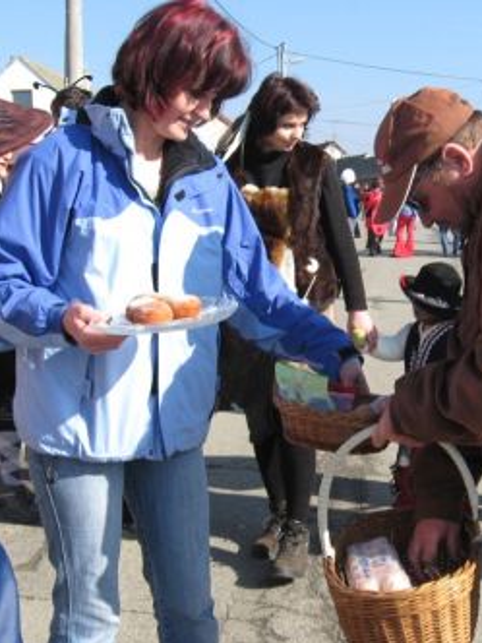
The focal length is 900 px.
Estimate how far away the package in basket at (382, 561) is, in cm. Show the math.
Endpoints: (344, 574), (408, 574)
Real size: about 15.6 cm
Apparent size = 408 - 344 = 64 px
Distance from the camera = focal length * real size / apparent size = 900 * 15.6 / 64 = 219.4 cm
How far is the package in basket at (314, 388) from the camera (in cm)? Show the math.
Endpoints: (274, 377), (354, 398)
Real size: about 24.1 cm
Apparent size = sqrt((354 - 274)^2 + (398 - 377)^2) = 83 px
Distance from the camera = focal length * real size / apparent size = 900 * 24.1 / 83 = 261.3 cm
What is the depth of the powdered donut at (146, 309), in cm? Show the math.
Endpoints: (125, 312), (173, 311)
Real size: about 11.3 cm
Apparent size = sqrt((173 - 125)^2 + (312 - 311)^2) = 48 px
Distance from the camera = focal length * real size / apparent size = 900 * 11.3 / 48 = 211.9 cm
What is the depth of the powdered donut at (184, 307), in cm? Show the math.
Endpoints: (170, 304), (203, 305)
Real size: about 8.2 cm
Apparent size = sqrt((203 - 170)^2 + (305 - 304)^2) = 33 px
Distance from the camera = focal length * real size / apparent size = 900 * 8.2 / 33 = 223.6 cm
